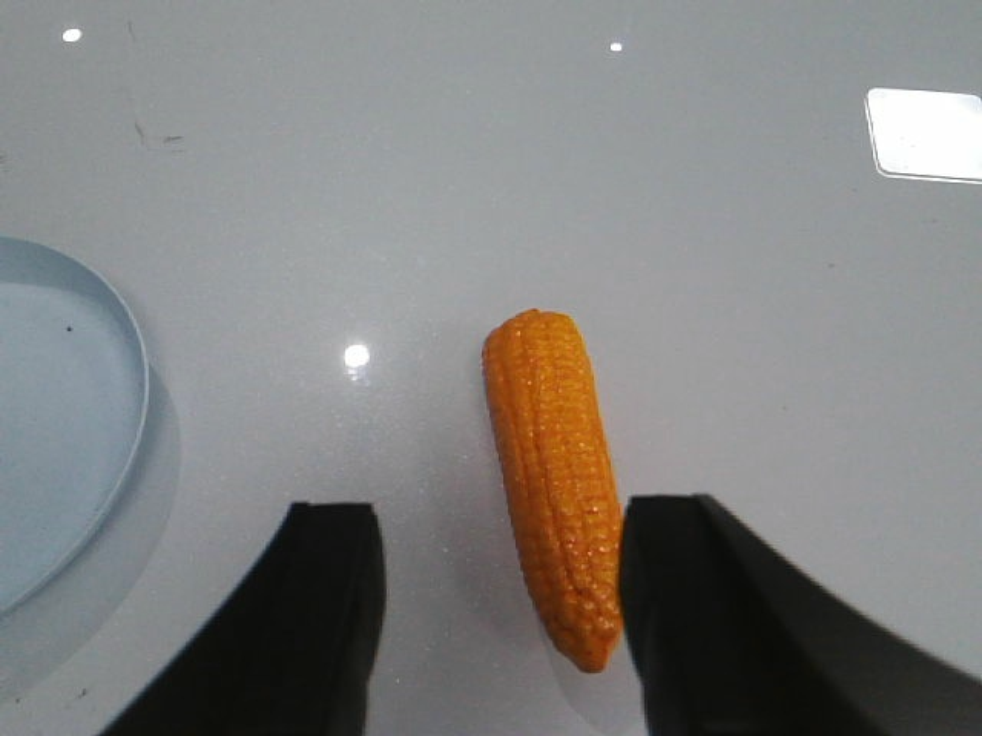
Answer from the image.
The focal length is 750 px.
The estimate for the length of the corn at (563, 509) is fourteen centimetres.
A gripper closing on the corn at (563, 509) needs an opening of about four centimetres.
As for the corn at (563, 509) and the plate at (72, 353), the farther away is the plate.
